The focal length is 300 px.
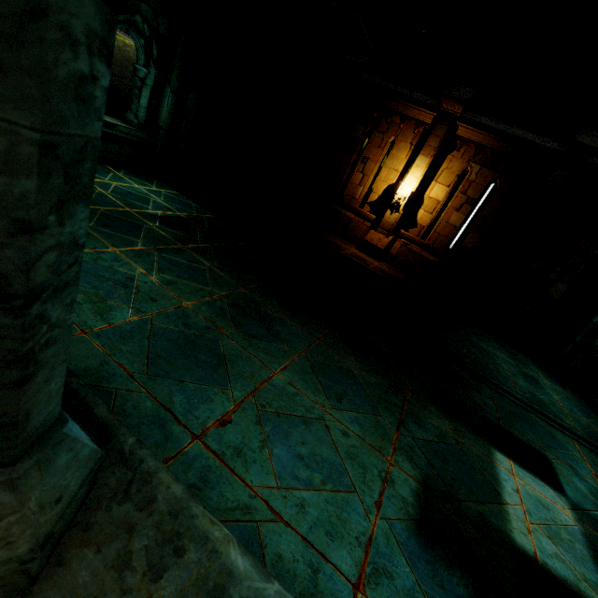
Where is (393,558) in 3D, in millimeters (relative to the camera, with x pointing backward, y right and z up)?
(-1951, 619, -1692)

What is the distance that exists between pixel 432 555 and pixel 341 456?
33.4 inches

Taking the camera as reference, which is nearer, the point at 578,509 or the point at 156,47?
the point at 578,509

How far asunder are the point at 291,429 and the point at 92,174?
2462mm

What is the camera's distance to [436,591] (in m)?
1.88

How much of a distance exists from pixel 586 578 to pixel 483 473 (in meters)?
0.93

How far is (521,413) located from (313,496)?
4.42 m

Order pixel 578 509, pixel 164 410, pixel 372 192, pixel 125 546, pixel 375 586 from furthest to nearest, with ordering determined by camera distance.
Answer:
1. pixel 372 192
2. pixel 578 509
3. pixel 164 410
4. pixel 375 586
5. pixel 125 546

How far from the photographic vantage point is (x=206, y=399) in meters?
2.41

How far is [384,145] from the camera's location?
35.6 ft

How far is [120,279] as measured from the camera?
10.8 ft

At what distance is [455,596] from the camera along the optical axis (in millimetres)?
1908

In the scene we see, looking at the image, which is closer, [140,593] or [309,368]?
[140,593]

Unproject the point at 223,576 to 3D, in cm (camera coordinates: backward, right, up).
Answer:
(-74, -19, -69)

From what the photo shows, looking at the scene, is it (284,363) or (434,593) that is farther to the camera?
(284,363)

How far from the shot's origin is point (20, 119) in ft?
0.97

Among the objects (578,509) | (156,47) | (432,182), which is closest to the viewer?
(578,509)

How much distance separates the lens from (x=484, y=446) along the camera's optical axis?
3527 millimetres

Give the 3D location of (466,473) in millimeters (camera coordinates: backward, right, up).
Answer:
(-2977, 1670, -1735)

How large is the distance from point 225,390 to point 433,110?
36.6 feet

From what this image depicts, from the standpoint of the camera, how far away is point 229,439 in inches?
86.0

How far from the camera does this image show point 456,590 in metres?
1.94

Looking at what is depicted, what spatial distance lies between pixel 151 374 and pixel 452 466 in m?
2.96
